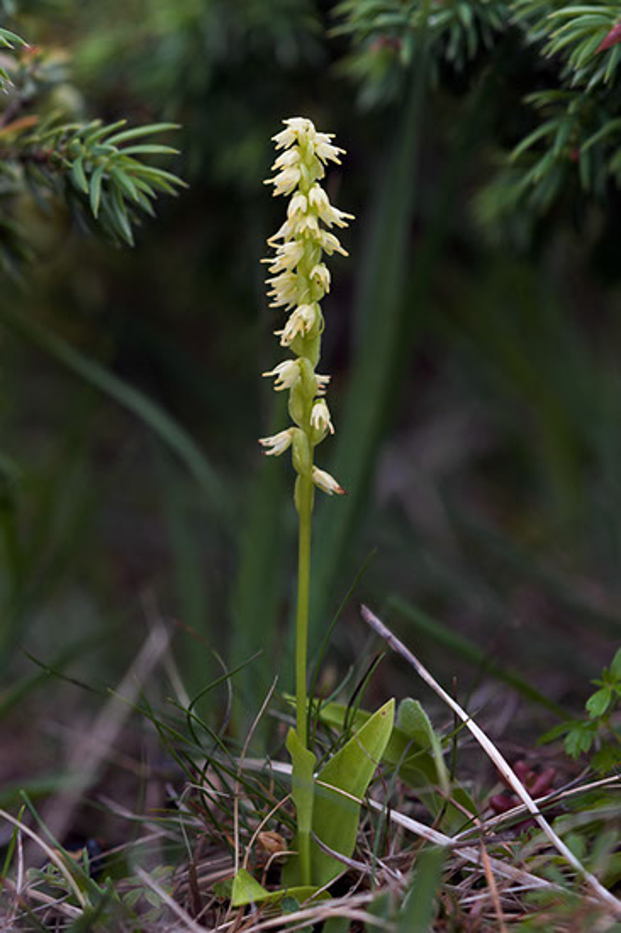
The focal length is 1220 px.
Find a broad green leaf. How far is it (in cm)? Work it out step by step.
Pixel: (346, 793)
Edge pixels: (314, 882), (389, 701)
Size in pixels = √((389 − 314)² + (882 − 701)²) = 196 px
Physical size ≈ 3.6 cm
Depth = focal length × physical size / size in pixels = 1220 × 3.6 / 196 = 22.4 cm
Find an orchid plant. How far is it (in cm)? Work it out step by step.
Pixel: (306, 430)
Edge pixels: (299, 117), (319, 884)
Size in pixels = √((319 − 299)² + (884 − 117)²) = 767 px
Physical size ≈ 13.7 cm
Depth = focal length × physical size / size in pixels = 1220 × 13.7 / 767 = 21.8 cm
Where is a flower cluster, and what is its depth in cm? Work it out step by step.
Pixel: (304, 290)
Edge pixels: (301, 117), (301, 477)
Size in pixels = 477 − 117 = 360 px
Physical size ≈ 6.3 cm
Depth = focal length × physical size / size in pixels = 1220 × 6.3 / 360 = 21.4 cm
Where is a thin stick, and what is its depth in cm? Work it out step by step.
Pixel: (431, 833)
Edge pixels: (248, 759), (598, 901)
Size in pixels = √((598 − 248)² + (901 − 759)²) = 378 px
Physical size ≈ 7.0 cm
Depth = focal length × physical size / size in pixels = 1220 × 7.0 / 378 = 22.6 cm
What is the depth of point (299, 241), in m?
0.212
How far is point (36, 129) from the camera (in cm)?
27.3
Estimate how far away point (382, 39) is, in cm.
28.6
